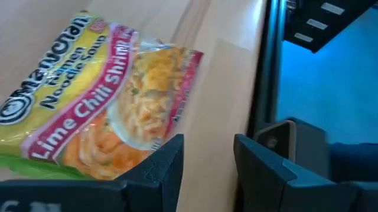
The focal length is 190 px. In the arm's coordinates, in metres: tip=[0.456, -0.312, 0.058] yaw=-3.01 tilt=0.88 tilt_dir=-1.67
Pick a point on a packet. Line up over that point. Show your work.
Packet: at (101, 112)
Spot straight below the gripper: (184, 163)
Offset right in the picture ≈ -0.066 m
Offset up in the picture ≈ 0.022 m
Picture right, in the arm's axes = (cos(yaw), sin(yaw)) = (cos(-3.01), sin(-3.01)) = (-0.991, -0.131)
Picture up, in the arm's axes = (-sin(yaw), cos(yaw)) = (0.131, -0.991)
Move = offset right × picture right + offset up × picture up = -0.066 × (-0.991, -0.131) + 0.022 × (0.131, -0.991) = (0.068, -0.013) m
Target = tip + move = (0.456, -0.312) + (0.068, -0.013) = (0.524, -0.325) m
Length of the move = √(0.068² + (-0.013)²) = 0.069 m
Lined up already (within 0.02 m)? 0.069 ≥ 0.02, so no
